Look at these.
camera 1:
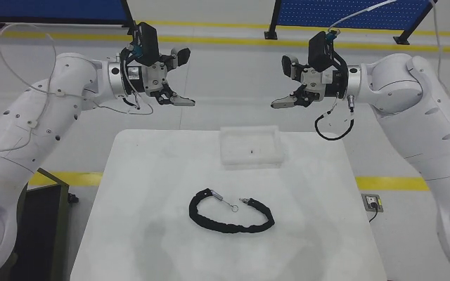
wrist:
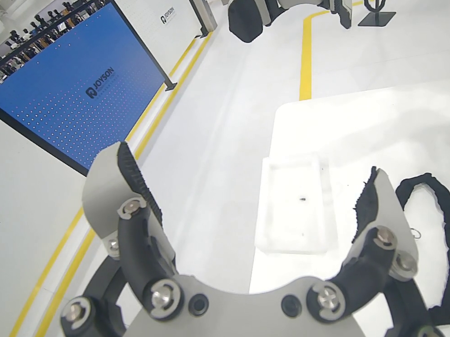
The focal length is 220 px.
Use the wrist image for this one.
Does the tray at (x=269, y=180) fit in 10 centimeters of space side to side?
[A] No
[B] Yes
A
